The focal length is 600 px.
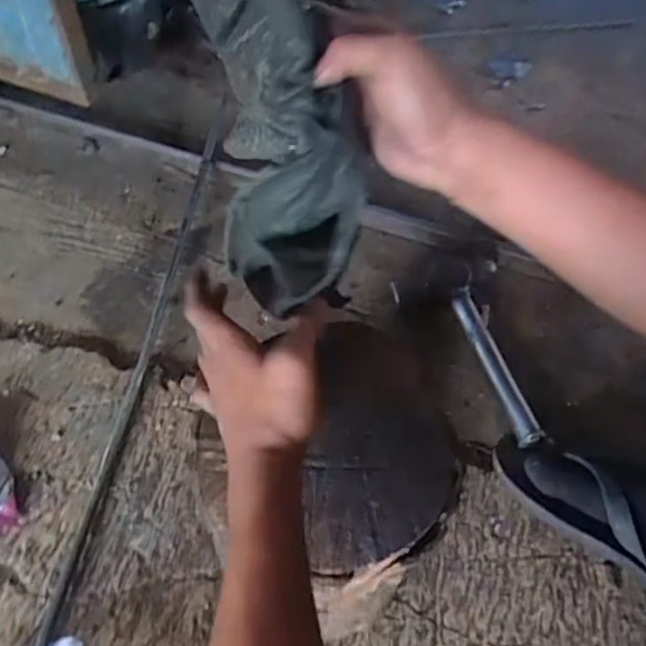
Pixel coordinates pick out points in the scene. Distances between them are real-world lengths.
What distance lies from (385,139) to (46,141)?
2.612ft

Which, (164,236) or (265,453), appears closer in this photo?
(265,453)

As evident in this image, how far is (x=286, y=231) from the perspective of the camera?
404 mm

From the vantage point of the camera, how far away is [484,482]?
623 mm

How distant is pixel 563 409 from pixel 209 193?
54.7cm

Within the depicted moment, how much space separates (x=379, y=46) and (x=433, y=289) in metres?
0.440

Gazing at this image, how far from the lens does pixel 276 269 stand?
382 mm

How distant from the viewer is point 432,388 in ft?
1.560

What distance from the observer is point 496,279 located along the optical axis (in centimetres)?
74.3

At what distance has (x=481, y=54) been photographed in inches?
41.84

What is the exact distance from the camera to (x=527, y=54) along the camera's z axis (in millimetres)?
1059

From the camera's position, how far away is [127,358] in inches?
28.03

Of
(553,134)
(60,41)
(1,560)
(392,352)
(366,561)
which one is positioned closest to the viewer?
(366,561)

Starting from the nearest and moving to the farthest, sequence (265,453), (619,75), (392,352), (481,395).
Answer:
(265,453)
(392,352)
(481,395)
(619,75)

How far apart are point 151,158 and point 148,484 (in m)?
0.503

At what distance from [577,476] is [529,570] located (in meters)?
0.100

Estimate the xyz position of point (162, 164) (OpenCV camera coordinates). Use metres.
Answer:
(-0.243, -0.238, 0.891)

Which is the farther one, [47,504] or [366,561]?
[47,504]

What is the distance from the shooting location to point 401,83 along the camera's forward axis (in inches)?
12.61

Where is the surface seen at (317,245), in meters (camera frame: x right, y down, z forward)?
(-0.004, -0.053, 0.407)

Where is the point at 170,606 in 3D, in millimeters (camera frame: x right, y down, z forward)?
(-144, 265, 559)

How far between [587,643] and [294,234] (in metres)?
0.450

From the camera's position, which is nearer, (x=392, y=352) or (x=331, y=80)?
(x=331, y=80)
